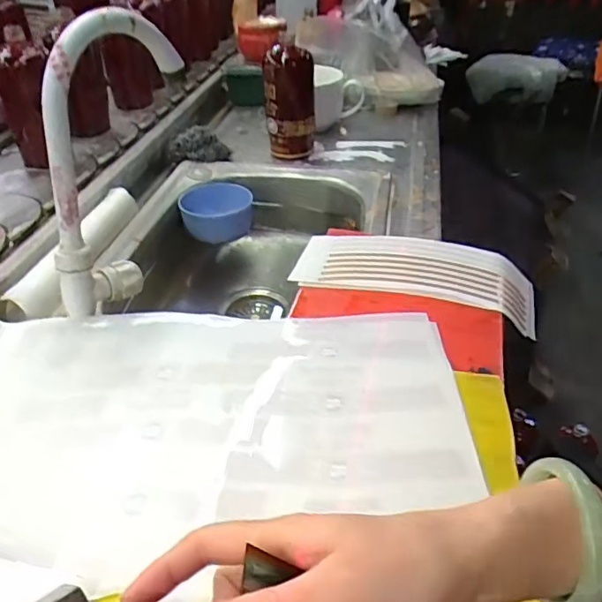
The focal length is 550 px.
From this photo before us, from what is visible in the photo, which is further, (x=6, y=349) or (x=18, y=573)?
(x=6, y=349)

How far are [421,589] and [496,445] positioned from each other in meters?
0.246

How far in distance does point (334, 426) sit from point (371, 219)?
0.387 metres

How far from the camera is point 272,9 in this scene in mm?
1518

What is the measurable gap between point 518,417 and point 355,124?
2.109ft

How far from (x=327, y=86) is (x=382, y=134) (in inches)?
5.37

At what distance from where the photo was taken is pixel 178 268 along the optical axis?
834 millimetres

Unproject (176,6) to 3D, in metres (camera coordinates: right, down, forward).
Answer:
(-0.251, -0.595, 1.110)

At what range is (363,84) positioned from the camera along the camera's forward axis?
106.3cm

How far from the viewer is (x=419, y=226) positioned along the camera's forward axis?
29.67 inches

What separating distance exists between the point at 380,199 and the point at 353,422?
1.441ft

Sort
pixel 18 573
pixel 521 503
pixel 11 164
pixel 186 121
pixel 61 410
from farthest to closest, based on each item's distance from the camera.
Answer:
pixel 186 121, pixel 11 164, pixel 61 410, pixel 18 573, pixel 521 503

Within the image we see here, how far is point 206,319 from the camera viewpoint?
0.572 metres

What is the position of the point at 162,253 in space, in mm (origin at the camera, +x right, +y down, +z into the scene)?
(-206, -70, 818)

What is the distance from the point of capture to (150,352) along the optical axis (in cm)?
53.2

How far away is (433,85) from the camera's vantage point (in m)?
1.194

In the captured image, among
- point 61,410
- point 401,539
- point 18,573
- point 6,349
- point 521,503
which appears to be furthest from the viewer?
point 6,349

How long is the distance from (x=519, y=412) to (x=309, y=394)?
0.720m

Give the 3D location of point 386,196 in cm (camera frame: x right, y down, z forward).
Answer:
(12.7, -15.6, 81.7)

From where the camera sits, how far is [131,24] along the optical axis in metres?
0.519

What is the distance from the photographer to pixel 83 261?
53.1 centimetres

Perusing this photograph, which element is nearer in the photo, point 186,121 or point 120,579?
point 120,579

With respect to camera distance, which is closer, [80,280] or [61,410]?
[61,410]
